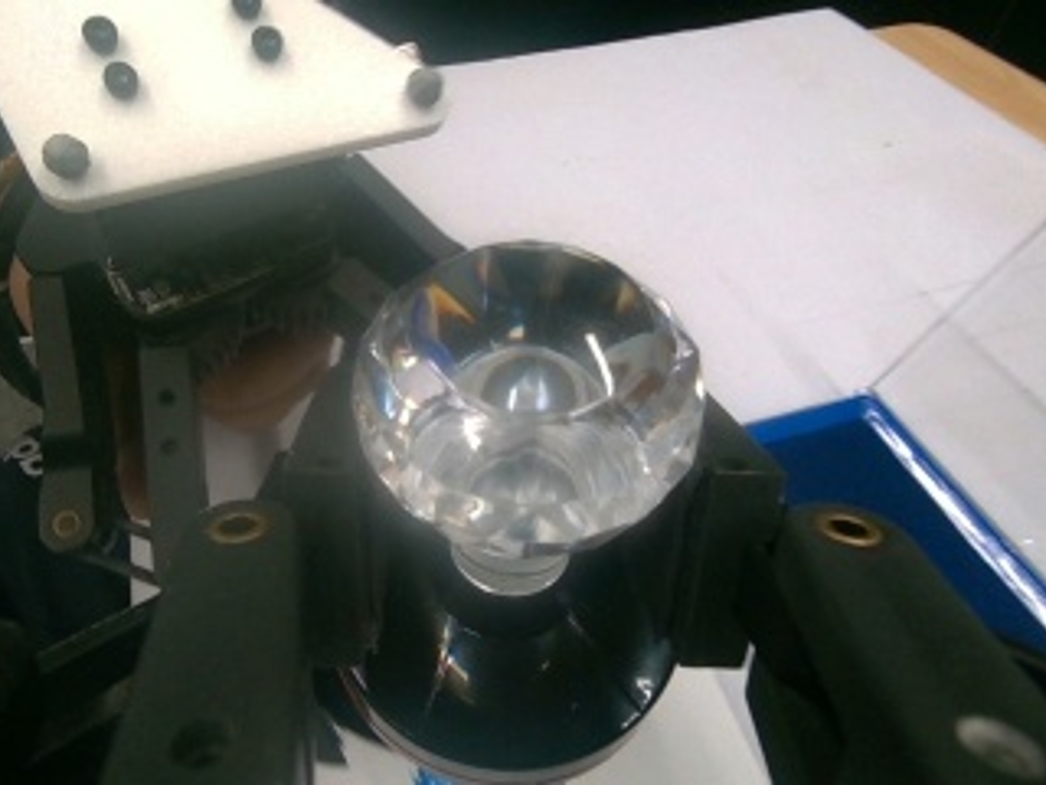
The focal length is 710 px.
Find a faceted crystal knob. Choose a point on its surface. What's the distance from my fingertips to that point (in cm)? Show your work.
Where the fingertips would meet: at (499, 433), depth ≈ 11.2 cm
Faceted crystal knob: at (527, 390), depth ≈ 7.4 cm
Ahead = object depth - fingertip depth = 7.4 - 11.2 = -3.8 cm
Right of the fingertips ≈ 0.0 cm
Down from the fingertips ≈ -0.7 cm
Distance = sqrt(ahead^2 + right^2 + down^2) = sqrt((-3.8)^2 + 0.0^2 + (-0.7)^2) = 3.9 cm
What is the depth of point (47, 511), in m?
0.134
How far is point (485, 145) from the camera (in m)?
0.402
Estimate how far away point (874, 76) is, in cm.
45.1
